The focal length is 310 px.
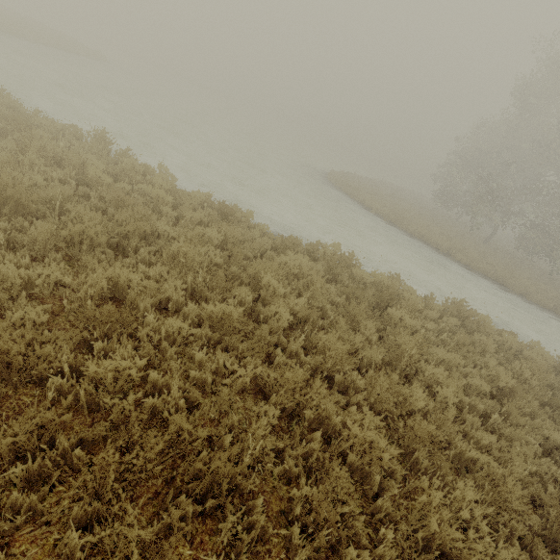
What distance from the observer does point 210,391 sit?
4.00m

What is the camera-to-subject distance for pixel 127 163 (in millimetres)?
8526

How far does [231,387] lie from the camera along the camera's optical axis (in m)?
4.15

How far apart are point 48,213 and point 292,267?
4.79 m

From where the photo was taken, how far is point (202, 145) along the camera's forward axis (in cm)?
1841

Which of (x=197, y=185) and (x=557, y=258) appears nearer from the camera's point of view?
(x=197, y=185)

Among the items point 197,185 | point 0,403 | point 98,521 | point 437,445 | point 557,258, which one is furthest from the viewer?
point 557,258

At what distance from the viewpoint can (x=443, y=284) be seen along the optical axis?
1347 cm

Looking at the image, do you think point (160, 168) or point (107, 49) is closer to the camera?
point (160, 168)

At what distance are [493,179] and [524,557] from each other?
2643 cm

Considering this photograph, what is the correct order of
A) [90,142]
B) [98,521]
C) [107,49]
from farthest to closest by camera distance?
[107,49] > [90,142] > [98,521]

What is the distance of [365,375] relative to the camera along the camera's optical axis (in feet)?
16.8

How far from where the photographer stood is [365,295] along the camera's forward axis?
25.4ft

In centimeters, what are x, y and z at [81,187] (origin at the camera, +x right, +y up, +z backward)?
(-440, 206, -683)

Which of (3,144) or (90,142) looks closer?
(3,144)

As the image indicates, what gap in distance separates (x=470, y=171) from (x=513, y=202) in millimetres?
5232

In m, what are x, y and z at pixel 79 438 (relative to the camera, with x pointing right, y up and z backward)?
(-1.87, -1.47, -2.90)

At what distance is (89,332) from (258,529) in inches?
112

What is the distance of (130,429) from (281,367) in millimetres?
2257

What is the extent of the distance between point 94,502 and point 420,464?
12.7ft

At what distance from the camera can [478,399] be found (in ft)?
19.1

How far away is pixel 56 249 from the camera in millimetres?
5191
